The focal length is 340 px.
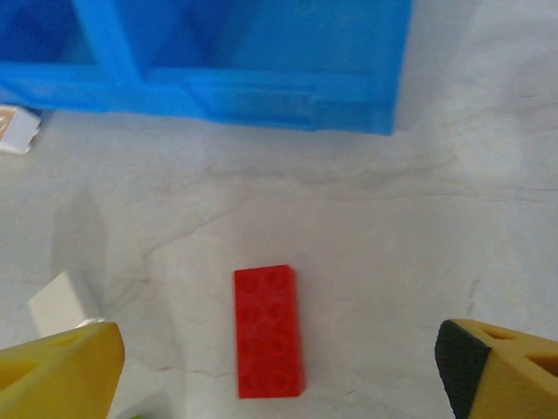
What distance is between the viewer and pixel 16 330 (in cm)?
23.3

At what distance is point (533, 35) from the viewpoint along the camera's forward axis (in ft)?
0.671

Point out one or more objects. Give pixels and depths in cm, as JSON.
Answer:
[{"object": "pale bench", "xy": [453, 218], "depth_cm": 18.5}, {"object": "long blue plastic bin", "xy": [261, 98], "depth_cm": 17.8}, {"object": "flat red studded plastic brick", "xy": [268, 332], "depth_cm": 17.4}]

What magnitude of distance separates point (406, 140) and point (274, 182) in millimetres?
84

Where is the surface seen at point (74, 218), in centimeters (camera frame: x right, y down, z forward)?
(-14.7, 0.6, 24.9)

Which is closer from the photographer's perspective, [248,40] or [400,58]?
[400,58]

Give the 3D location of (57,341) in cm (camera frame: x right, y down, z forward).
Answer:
(-5.1, 3.0, 7.9)

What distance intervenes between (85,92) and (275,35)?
0.448 feet

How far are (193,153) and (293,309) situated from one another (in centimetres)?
12.9

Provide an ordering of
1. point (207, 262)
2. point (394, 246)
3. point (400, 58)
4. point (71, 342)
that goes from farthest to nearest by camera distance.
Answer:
point (207, 262) > point (394, 246) > point (400, 58) > point (71, 342)

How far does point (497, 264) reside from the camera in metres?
0.173

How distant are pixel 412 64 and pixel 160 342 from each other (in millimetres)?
234

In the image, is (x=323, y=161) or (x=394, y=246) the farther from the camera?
(x=323, y=161)

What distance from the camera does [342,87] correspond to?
161 mm

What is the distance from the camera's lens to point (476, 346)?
0.076 metres

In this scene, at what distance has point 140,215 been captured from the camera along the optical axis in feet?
0.773

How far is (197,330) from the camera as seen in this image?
0.662 ft

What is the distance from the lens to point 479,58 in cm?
20.9
